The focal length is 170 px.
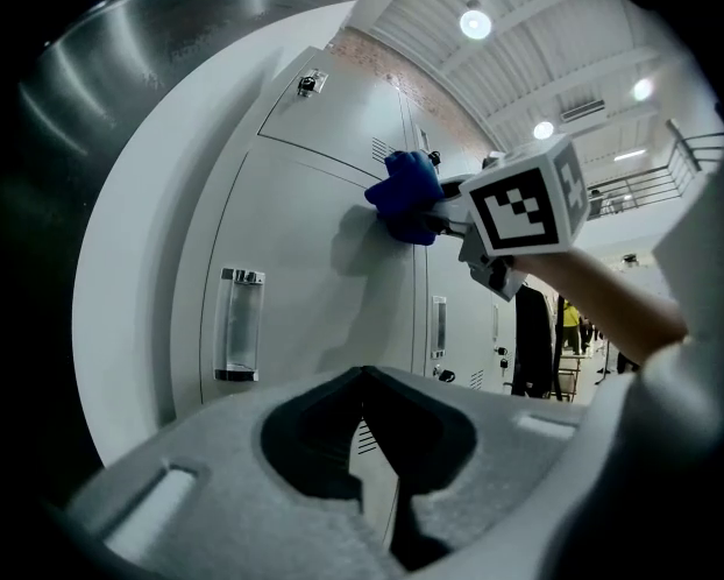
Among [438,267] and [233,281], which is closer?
[233,281]

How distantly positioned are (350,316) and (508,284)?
0.192m

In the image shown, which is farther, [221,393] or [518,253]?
[221,393]

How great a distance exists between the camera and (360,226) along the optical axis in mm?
225

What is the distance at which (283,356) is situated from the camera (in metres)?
0.165

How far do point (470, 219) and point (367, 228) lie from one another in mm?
136

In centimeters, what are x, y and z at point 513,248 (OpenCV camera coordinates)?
(11.2, -3.0, 10.3)

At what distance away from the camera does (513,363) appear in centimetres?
52.6

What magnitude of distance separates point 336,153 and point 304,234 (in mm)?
145

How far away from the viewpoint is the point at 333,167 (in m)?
0.212

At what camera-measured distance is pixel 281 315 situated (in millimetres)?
168

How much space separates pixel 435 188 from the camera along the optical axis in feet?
0.564

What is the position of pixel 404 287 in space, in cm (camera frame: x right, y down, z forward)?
(6.2, -0.4, 25.3)

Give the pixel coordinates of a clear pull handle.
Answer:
[238, 324]

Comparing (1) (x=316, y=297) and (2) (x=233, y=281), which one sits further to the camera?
(1) (x=316, y=297)

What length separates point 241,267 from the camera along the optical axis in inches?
5.96

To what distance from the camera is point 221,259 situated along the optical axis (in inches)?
5.60

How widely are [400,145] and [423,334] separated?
0.373 m
